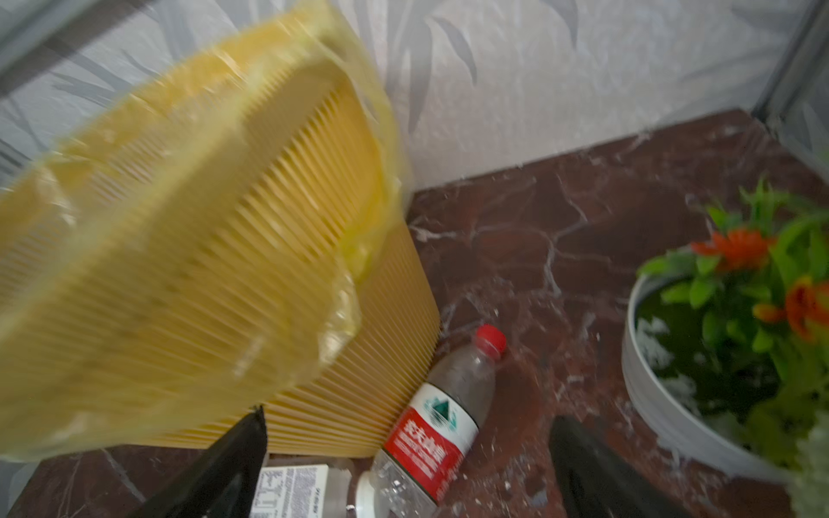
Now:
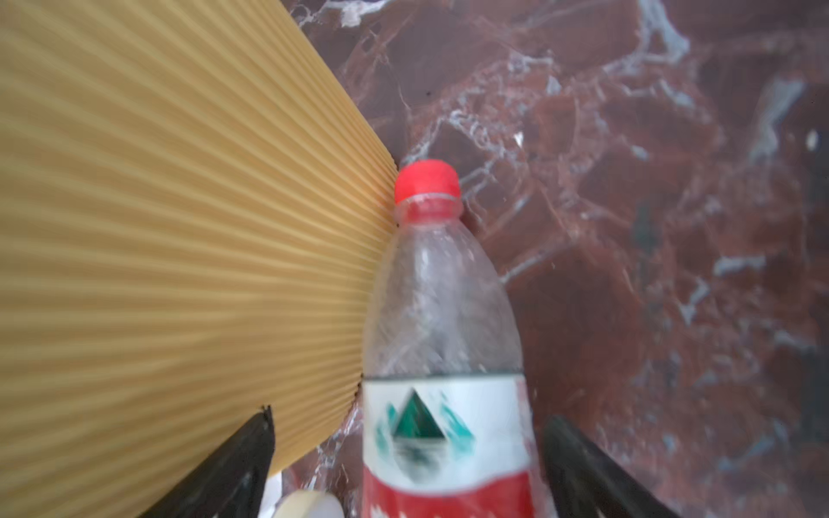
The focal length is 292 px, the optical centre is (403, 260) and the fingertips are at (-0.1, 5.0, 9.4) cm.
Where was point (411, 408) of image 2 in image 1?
[444, 403]
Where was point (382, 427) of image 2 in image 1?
[429, 401]
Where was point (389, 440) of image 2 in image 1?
[429, 407]
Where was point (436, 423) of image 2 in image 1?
[448, 413]
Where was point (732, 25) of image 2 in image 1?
[574, 288]
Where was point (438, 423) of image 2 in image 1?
[449, 414]
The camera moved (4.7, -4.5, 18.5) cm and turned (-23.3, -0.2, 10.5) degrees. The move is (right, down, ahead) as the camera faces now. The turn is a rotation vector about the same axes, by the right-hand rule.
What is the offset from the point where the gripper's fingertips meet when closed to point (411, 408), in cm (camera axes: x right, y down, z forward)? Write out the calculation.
Match in image 1: (444, 403)
Lens distortion: small, but non-square pixels can throw off triangulation
Estimated depth ≈ 8.9 cm
Right of the camera ≈ 0.2 cm
Down from the camera ≈ 4.2 cm
Offset = (right, down, depth) - fingertips = (0.2, 4.2, 8.9) - (-0.1, 5.0, 9.4) = (0.3, -0.8, -0.5) cm
Between the fingers? yes
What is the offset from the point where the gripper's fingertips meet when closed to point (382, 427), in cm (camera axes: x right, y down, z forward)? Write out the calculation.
Match in image 1: (429, 401)
Lens distortion: small, but non-square pixels can throw off triangulation
Estimated depth ≈ 9.2 cm
Right of the camera ≈ -0.7 cm
Down from the camera ≈ 4.9 cm
Offset = (right, down, depth) - fingertips = (-0.7, 4.9, 9.2) - (-0.1, 5.0, 9.4) = (-0.6, -0.1, -0.2) cm
Between the fingers? yes
